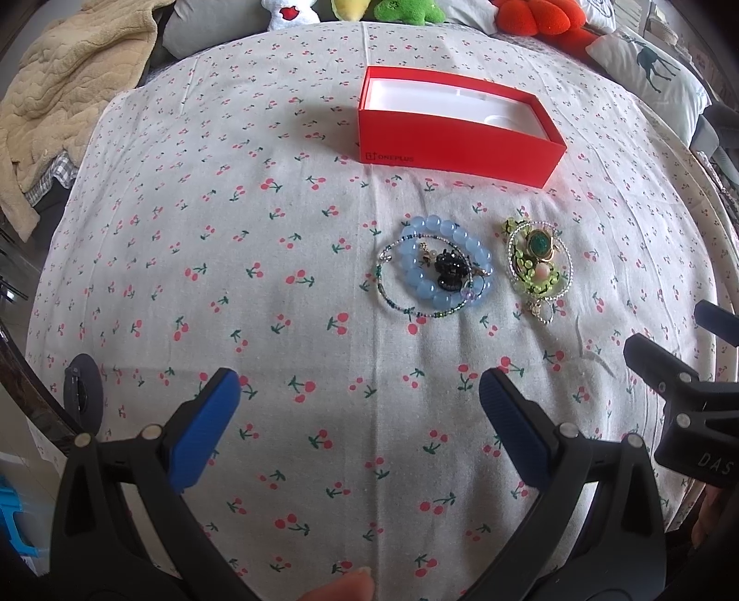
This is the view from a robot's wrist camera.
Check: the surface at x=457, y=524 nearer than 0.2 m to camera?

Yes

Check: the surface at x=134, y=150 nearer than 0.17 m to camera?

No

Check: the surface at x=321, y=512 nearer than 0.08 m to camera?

No

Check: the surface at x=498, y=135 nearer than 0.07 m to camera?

No

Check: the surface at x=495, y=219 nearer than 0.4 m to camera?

Yes

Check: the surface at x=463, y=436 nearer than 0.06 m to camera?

No

